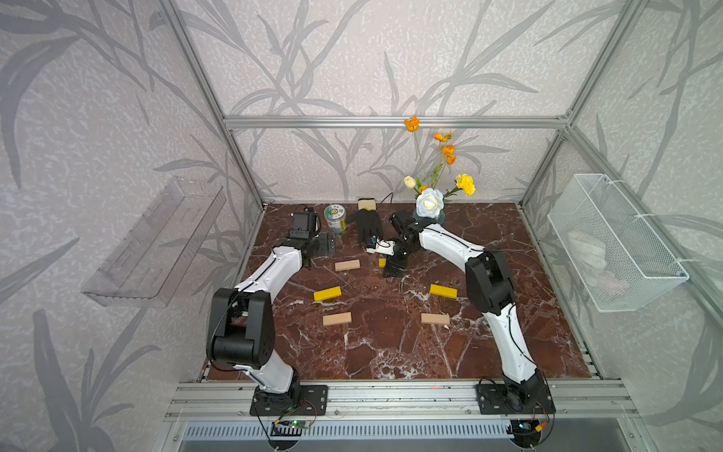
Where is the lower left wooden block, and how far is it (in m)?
(343, 317), 0.895 m
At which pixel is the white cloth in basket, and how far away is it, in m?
(590, 254), 0.774 m
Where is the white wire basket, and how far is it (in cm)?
(605, 245), 78.5 cm
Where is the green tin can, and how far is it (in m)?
(335, 214), 1.084 m
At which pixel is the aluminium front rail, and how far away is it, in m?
(188, 401), 0.767 m
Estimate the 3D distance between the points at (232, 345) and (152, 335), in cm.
41.3
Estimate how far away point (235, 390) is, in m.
0.783
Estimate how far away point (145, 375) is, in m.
0.674
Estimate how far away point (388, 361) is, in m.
0.822
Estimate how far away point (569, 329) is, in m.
0.887
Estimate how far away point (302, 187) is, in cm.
121.0
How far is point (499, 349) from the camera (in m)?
0.659
